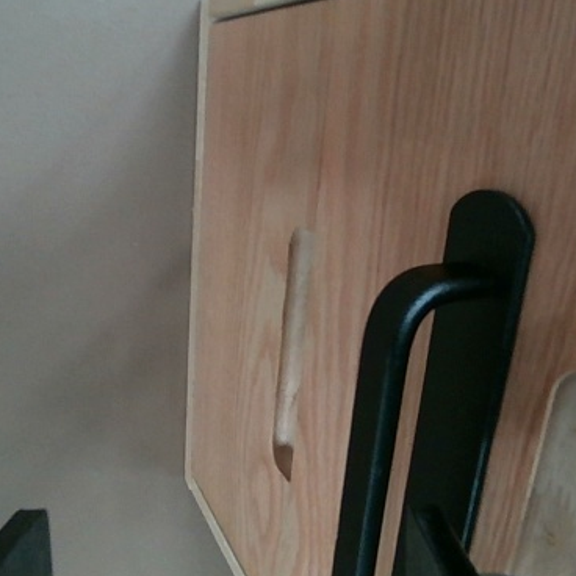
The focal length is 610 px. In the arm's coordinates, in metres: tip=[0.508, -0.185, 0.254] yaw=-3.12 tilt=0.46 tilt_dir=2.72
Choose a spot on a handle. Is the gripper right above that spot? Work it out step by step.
Handle: pixel (379, 442)
Where the gripper would land: (83, 250)
Offset right in the picture: about 0.044 m
Offset up in the picture: about 0.007 m, ignoring height (the point only appears below the landing spot because of the viewpoint)
Picture right, in the arm's axes = (cos(yaw), sin(yaw)) = (cos(-3.12), sin(-3.12)) = (-1.000, -0.022)
Picture up, in the arm's axes = (-sin(yaw), cos(yaw)) = (0.022, -1.000)
Move = offset right * picture right + offset up * picture up = 0.044 * (-1.000, -0.022) + 0.007 * (0.022, -1.000) = (-0.044, -0.008) m
Target = tip + move = (0.508, -0.185) + (-0.044, -0.008) = (0.464, -0.193) m
Length of the move = sqrt((-0.044)^2 + (-0.008)^2) = 0.045 m
Lined up (within 0.02 m)? 0.045 >= 0.02, so no
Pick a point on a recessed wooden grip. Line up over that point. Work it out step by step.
Recessed wooden grip: pixel (291, 357)
Where the gripper would land: (83, 250)
Offset right in the picture: about 0.071 m
Offset up in the picture: about -0.021 m
Picture right, in the arm's axes = (cos(yaw), sin(yaw)) = (cos(-3.12), sin(-3.12)) = (-1.000, -0.022)
Picture up, in the arm's axes = (-sin(yaw), cos(yaw)) = (0.022, -1.000)
Move = offset right * picture right + offset up * picture up = 0.071 * (-1.000, -0.022) + (-0.021) * (0.022, -1.000) = (-0.071, 0.019) m
Target = tip + move = (0.508, -0.185) + (-0.071, 0.019) = (0.437, -0.166) m
Length of the move = sqrt((-0.071)^2 + 0.019^2) = 0.073 m
Lined up to begin with (within 0.02 m)? 0.073 >= 0.02, so no
